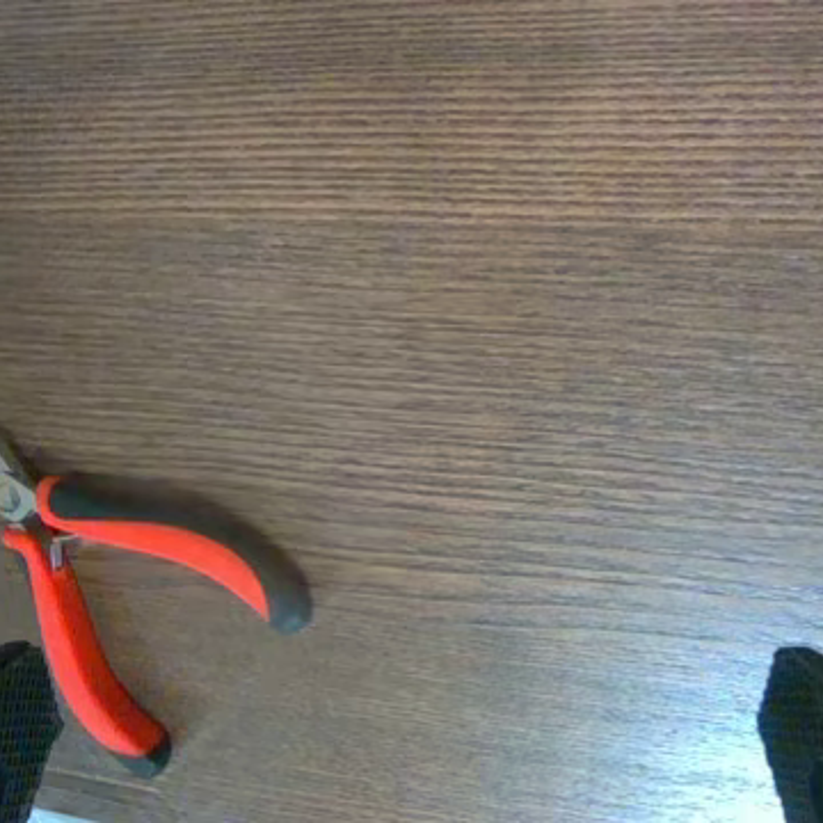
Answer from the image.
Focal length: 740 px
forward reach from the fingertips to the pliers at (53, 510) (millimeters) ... 101
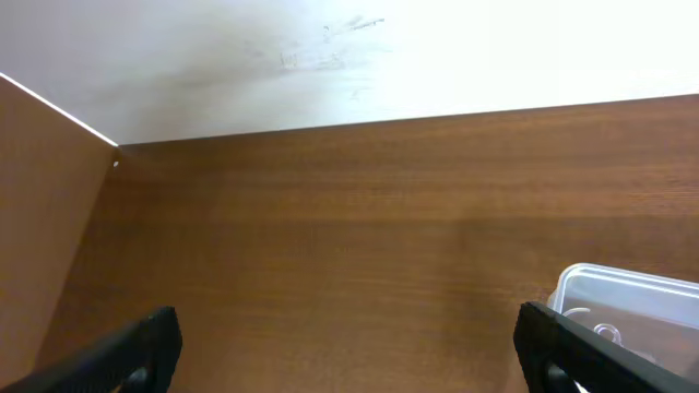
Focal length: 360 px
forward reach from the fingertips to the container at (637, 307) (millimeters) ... 180
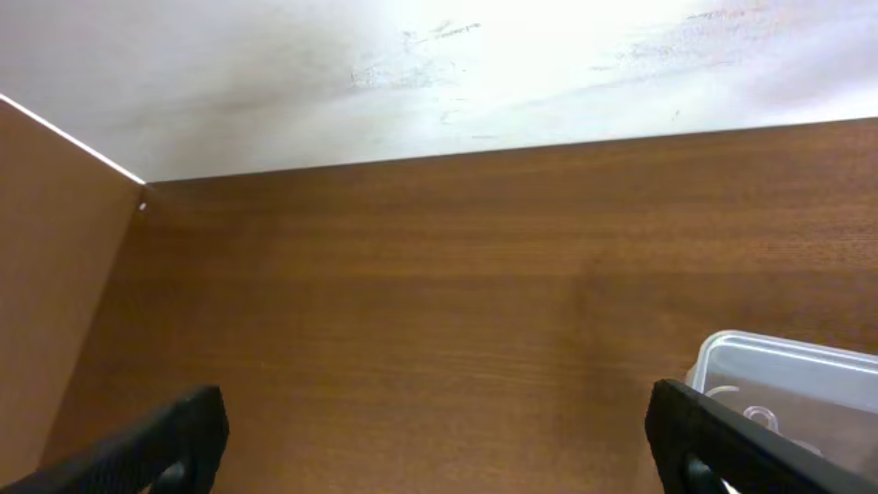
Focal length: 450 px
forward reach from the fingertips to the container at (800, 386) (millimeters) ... 182
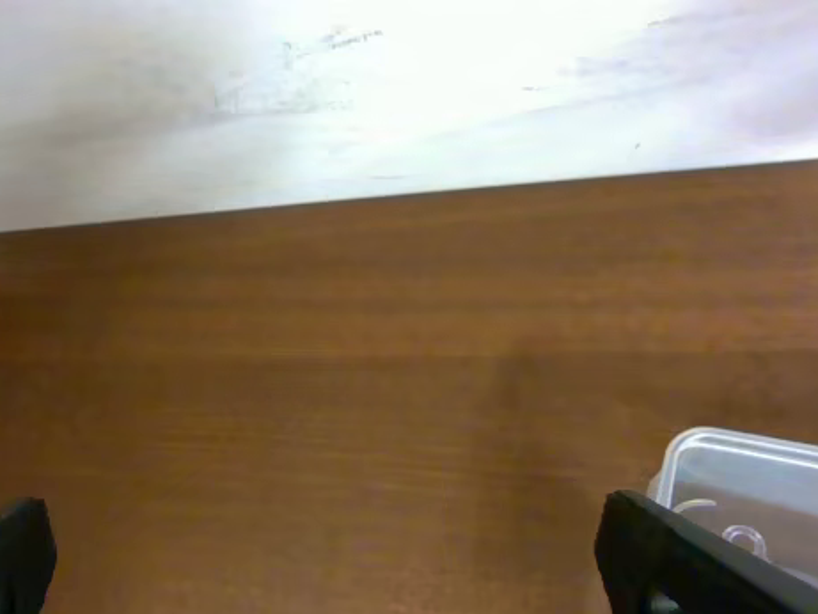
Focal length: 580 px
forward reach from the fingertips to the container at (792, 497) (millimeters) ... 183
